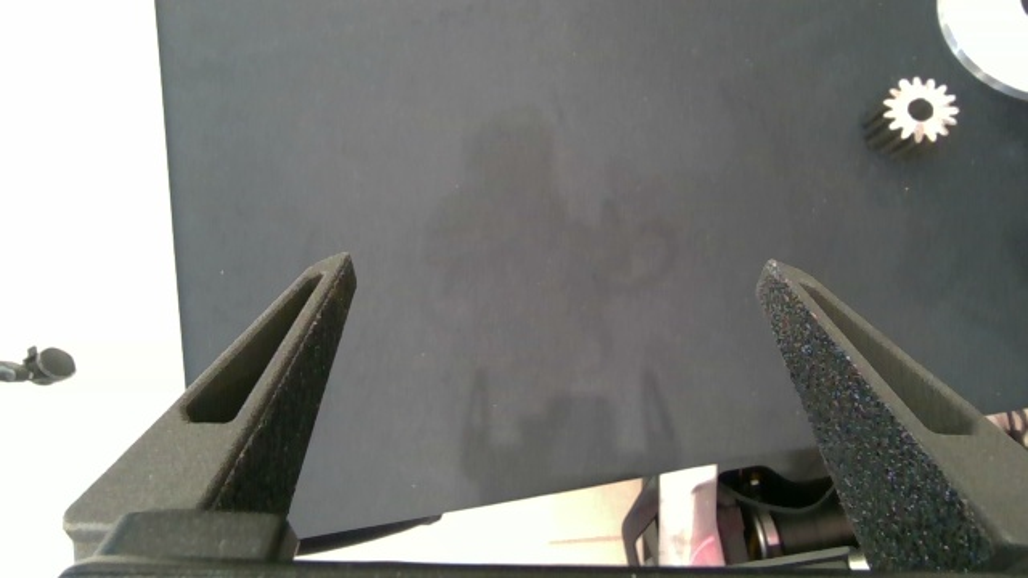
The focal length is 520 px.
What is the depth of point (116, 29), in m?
0.407
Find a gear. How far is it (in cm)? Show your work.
Position in the image: (916, 118)
Endpoints: (887, 100), (937, 137)
Span in pixels = √((937 − 887)² + (137 − 100)²) = 62 px
Real span ≈ 3.7 cm
Depth = focal length × real span ÷ span in pixels = 520 × 3.7 ÷ 62 = 31.0 cm
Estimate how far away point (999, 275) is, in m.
0.326
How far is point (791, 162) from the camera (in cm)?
34.9
